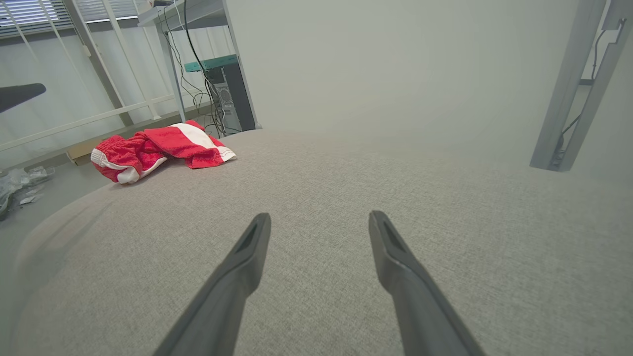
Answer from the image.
depth of point (187, 168) (cm) = 39
straight-line distance point (423, 33) to point (187, 168) (cm) = 54
Euclidean point (254, 19)–point (347, 41) (cm) = 38
point (254, 19) observed depth (cm) = 82
which farther point (346, 188) or point (423, 33) = point (423, 33)
deeper of point (403, 287) and point (138, 75) = point (138, 75)
point-to-point distance point (346, 188)–point (403, 287) (cm) = 20
